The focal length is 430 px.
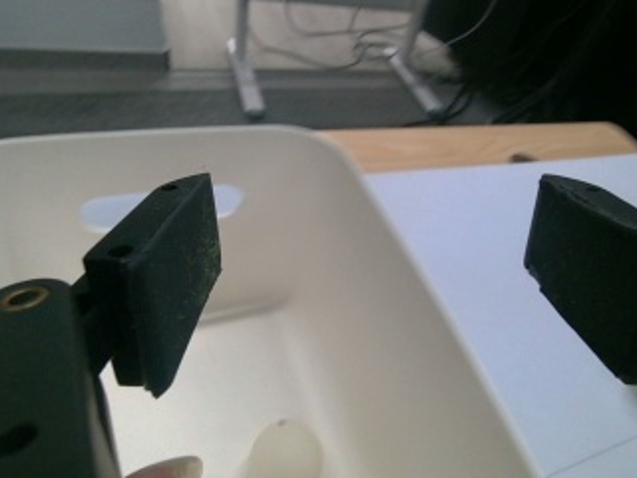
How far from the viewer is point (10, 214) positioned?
21.1 cm

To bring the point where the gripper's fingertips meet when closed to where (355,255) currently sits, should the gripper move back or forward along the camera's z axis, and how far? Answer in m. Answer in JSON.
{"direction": "forward", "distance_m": 0.121}

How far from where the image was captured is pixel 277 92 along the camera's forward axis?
1.786 metres

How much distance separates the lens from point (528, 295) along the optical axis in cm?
37.7

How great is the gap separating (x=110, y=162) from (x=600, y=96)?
1.702 metres

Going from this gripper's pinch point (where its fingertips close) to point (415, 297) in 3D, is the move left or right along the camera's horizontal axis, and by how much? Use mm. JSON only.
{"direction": "right", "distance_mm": 30}

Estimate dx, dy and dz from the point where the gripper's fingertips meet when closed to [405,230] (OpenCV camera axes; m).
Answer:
(0.071, -0.004, 0.298)

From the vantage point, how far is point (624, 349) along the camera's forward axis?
7.8 cm

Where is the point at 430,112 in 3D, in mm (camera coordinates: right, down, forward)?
(497, -557, 1874)

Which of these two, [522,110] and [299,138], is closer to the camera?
[299,138]

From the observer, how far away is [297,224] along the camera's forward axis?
0.270 metres

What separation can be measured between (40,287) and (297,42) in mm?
2249

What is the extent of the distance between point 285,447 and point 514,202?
35.3cm

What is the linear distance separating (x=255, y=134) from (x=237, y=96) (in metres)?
1.586

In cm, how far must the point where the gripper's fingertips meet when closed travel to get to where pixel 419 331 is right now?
9.6

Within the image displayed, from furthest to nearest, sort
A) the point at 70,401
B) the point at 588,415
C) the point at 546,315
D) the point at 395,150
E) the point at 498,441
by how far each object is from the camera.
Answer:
the point at 395,150, the point at 546,315, the point at 588,415, the point at 498,441, the point at 70,401

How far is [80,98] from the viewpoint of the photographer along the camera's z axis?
152.1 centimetres

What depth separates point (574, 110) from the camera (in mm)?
1520

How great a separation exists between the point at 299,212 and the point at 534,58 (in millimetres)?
1786

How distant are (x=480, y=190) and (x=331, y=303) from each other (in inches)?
10.95

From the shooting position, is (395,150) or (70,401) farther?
(395,150)

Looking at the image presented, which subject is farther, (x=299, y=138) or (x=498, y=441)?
(x=299, y=138)

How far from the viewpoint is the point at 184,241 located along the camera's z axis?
91 mm

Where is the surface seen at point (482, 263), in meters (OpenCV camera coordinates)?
(0.153, 0.023, 0.393)

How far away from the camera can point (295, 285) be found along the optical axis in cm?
31.2

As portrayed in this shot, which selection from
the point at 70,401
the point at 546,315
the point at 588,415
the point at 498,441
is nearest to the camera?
the point at 70,401

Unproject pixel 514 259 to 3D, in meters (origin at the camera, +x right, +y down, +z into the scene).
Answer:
(0.189, 0.020, 0.404)
